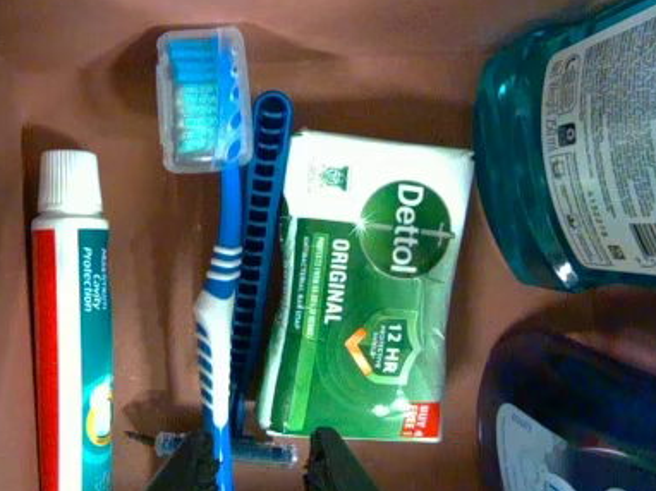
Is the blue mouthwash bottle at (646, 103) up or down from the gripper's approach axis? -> In the gripper frame, the vertical direction toward the blue mouthwash bottle at (646, 103) is up.
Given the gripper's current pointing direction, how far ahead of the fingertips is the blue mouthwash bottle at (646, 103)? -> 47 millimeters or so.
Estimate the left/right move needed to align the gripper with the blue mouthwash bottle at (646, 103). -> 80 millimeters right to line up with the blue mouthwash bottle at (646, 103).
